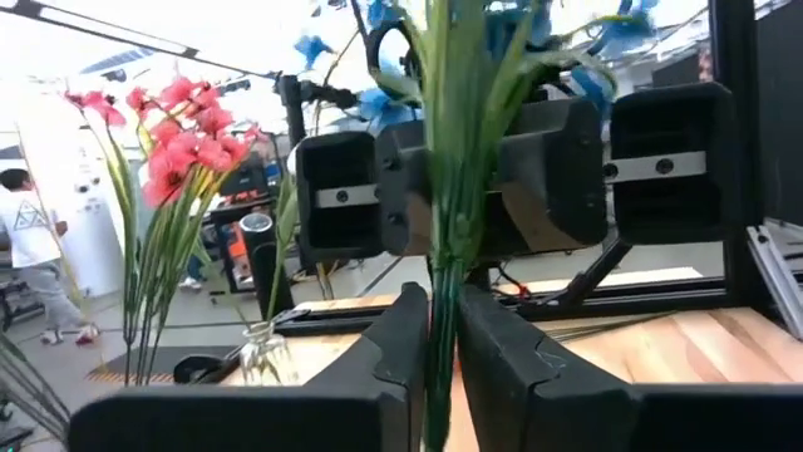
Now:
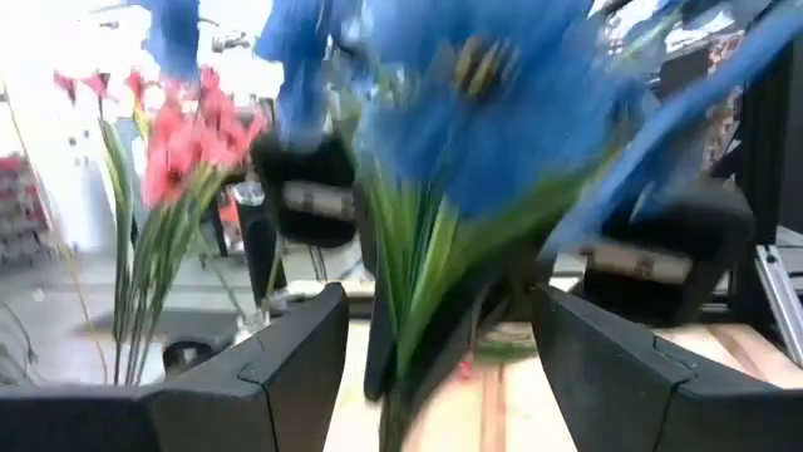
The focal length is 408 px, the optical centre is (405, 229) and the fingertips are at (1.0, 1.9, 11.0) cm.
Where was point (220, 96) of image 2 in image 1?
[216, 109]
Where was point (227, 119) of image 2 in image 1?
[224, 131]
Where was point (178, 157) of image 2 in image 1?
[178, 161]
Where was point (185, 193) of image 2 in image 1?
[186, 193]
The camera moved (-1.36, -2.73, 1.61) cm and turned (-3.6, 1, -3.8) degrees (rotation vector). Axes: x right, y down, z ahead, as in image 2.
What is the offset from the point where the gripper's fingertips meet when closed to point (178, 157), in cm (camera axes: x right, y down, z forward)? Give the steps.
Match in image 1: (178, 161)
Lens distortion: small
Corrected for the turn = (178, 161) rotated by (3.6, -1, 3.8) degrees = (171, 118)
Shift in y = 118 - 157 = -39 px
Pixels from centre = 118 - 229 = -111 px
Depth = (focal length * move down - pixels from centre * move ahead) / shift = (408 * (-2.73) - (-111) * 1.61) / (-39) = (-1113.84 - (-178.71)) / (-39) = -935.13 / (-39) = 24.0 cm
Right of the camera = (x - centre x) * depth / focal length = (178 - 405) * 24.0 / 408 = -13.4 cm
Down from the camera = (y - centre y) * depth / focal length = (157 - 229) * 24.0 / 408 = -4.2 cm
Offset = (right, down, depth) - fingertips = (-13.4, -4.2, 24.0) - (1.0, 1.9, 11.0) = (-14.4, -6.1, 13.0) cm
Between the fingers? no
